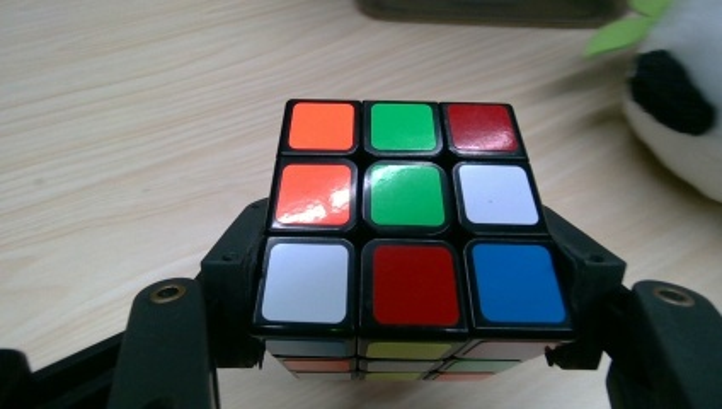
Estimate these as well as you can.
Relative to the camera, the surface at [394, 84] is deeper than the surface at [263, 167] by 1.5 inches.
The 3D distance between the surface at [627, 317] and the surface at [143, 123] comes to 9.0 inches.
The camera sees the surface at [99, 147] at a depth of 7.7 inches.
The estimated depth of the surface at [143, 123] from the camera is 8.1 inches.
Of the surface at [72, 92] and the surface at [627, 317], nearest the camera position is the surface at [627, 317].
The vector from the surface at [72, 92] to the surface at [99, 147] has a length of 2.2 inches.
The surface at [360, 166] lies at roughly 3.0 inches from the camera.
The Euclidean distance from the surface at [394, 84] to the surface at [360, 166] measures 6.5 inches.
